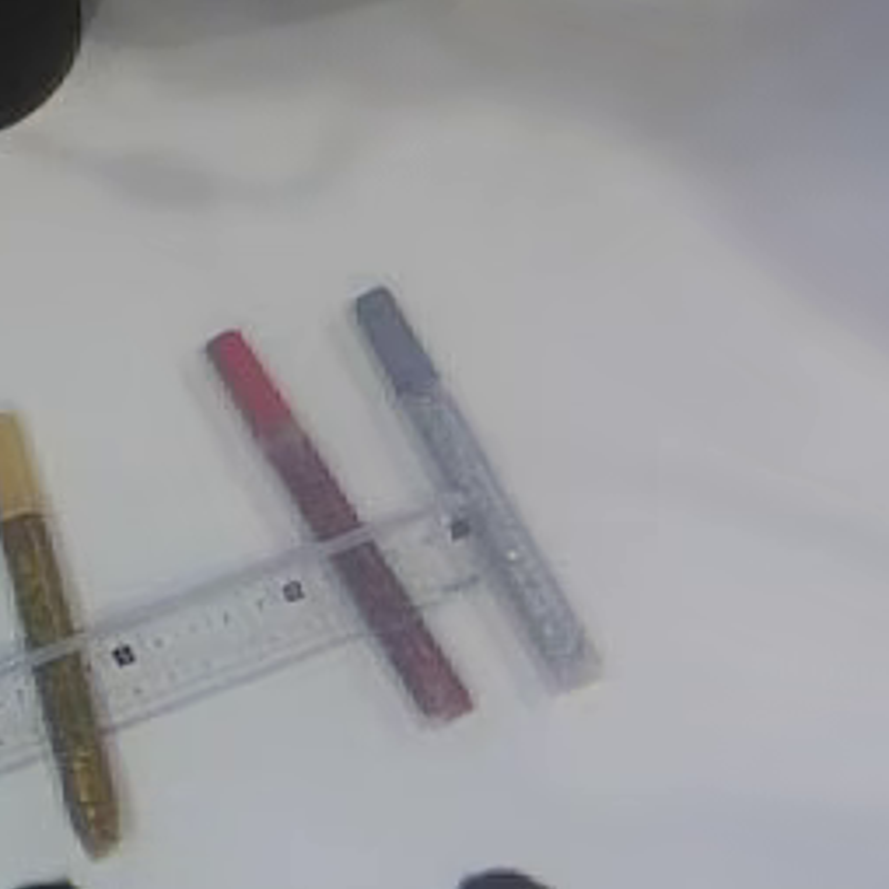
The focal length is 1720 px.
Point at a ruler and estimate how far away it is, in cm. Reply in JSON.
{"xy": [229, 631], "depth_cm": 48.1}
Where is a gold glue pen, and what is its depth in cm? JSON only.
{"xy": [29, 544], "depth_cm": 48.3}
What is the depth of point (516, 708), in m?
0.477
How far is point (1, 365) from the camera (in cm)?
50.9
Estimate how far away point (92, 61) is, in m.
0.538
